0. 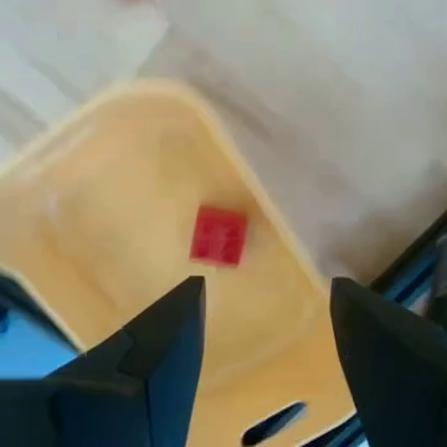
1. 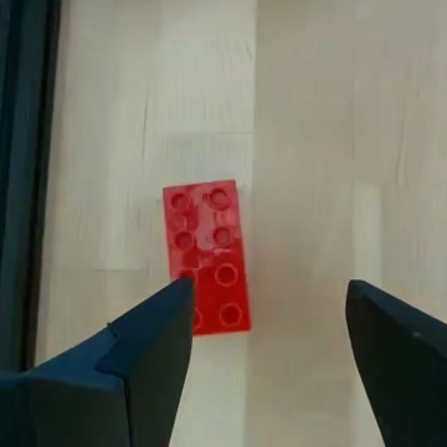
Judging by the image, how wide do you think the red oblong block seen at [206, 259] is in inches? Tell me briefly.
Just about 1.2 inches.
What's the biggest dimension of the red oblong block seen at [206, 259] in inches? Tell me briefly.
My estimate is 2.5 inches.
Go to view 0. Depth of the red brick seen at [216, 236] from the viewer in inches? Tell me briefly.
9.8 inches from the camera.
